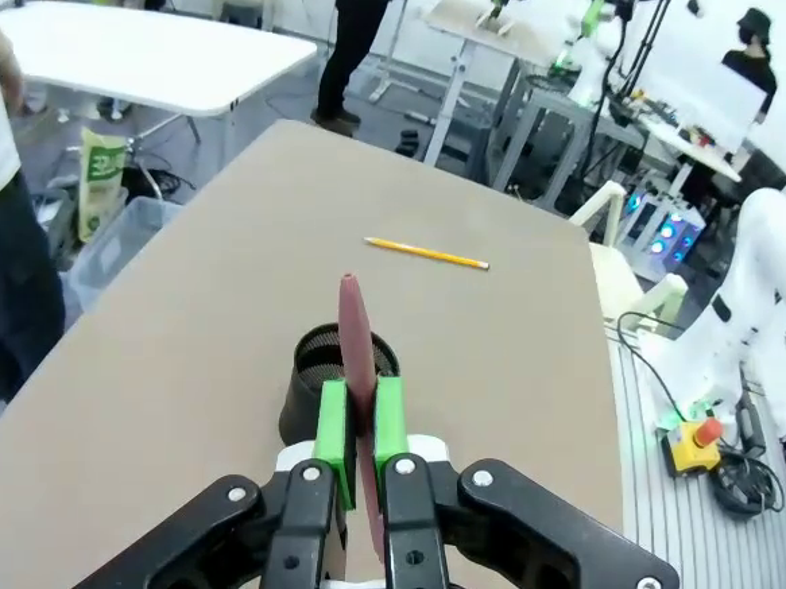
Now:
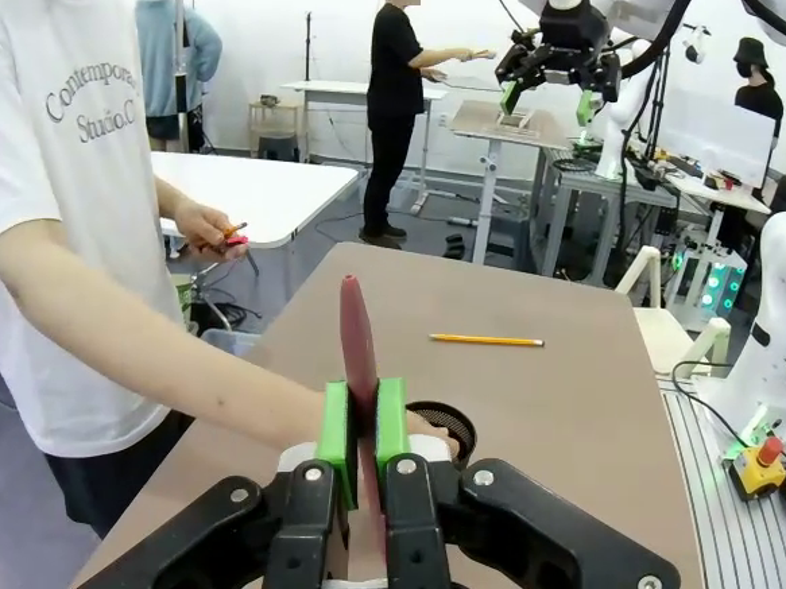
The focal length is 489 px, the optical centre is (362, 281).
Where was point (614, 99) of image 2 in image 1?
[625, 17]
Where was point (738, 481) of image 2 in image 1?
[669, 455]
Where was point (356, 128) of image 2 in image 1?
[326, 5]
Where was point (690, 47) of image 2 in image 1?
[693, 0]
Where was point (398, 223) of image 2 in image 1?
[353, 108]
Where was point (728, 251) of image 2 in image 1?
[688, 206]
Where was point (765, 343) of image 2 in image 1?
[724, 318]
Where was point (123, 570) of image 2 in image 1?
on the gripper
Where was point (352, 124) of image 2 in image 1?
[322, 1]
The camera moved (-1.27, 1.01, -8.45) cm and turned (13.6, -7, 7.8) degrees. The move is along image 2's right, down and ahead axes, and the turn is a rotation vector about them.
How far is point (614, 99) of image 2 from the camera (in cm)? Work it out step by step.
Match in image 1: (625, 17)
Lens distortion: too large to triangulate
Estimated depth ≈ 47.8 cm
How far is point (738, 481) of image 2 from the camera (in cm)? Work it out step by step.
Match in image 1: (669, 455)
Lens distortion: too large to triangulate
Estimated depth ≈ 59.4 cm
